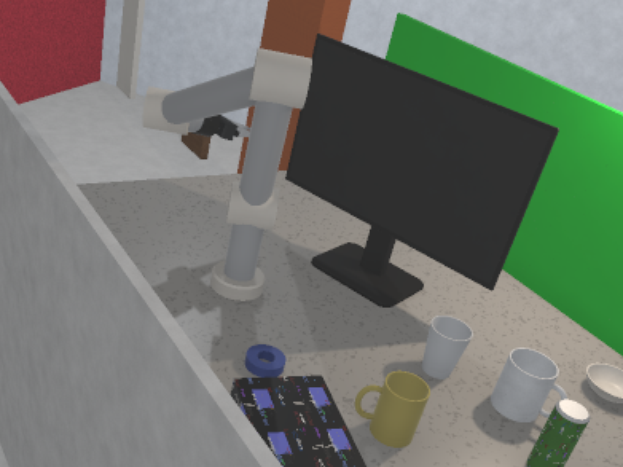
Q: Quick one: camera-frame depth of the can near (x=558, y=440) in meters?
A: 1.13 m.
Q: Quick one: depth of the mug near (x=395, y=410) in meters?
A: 1.13 m.
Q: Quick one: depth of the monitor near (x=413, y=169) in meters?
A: 1.49 m.
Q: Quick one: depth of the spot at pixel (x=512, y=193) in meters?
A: 1.38 m.
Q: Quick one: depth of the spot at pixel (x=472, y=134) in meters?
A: 1.40 m.
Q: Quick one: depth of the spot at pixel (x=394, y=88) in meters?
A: 1.48 m.
